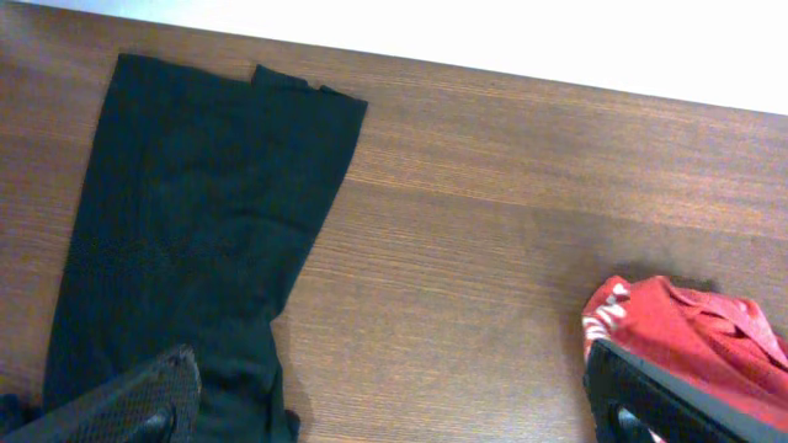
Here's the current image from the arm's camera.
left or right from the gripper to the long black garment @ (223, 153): left
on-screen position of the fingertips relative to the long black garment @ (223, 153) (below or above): below
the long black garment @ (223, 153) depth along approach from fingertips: 32.5cm
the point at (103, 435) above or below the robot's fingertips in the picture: below
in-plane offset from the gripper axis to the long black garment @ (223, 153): left by 17.5cm, down by 4.4cm
